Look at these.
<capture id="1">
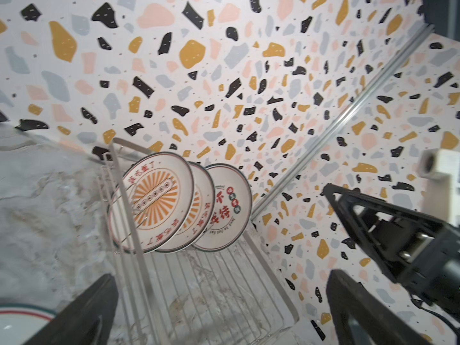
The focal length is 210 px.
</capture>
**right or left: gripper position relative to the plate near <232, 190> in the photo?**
Left.

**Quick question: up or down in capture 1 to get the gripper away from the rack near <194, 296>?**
Up.

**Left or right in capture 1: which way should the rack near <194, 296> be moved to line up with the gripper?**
Right.

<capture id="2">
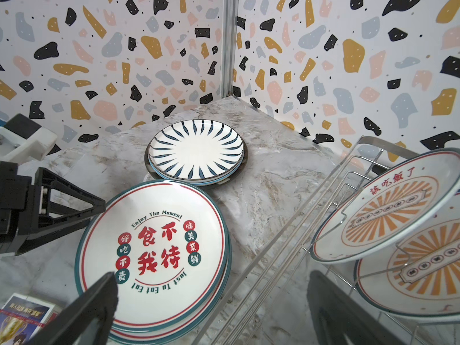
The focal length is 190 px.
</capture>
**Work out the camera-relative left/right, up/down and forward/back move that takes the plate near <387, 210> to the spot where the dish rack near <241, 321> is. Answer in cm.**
Left by 17.3 centimeters; down by 12.8 centimeters; forward by 0.5 centimeters.

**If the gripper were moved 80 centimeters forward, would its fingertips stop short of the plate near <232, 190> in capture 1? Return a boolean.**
False

